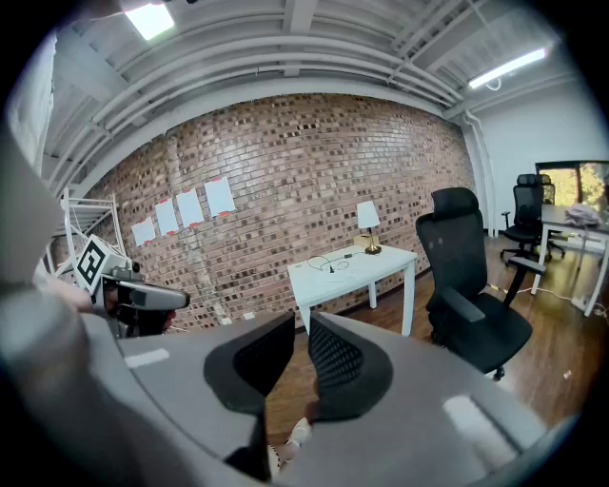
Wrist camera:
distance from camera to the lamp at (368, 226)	95.1 cm
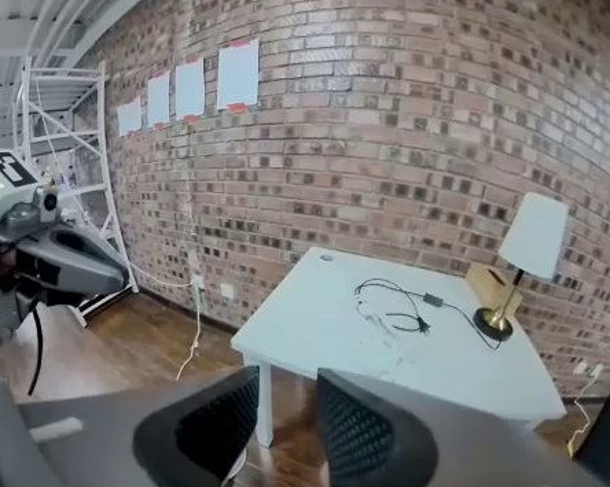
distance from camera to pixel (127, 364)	91.6 cm
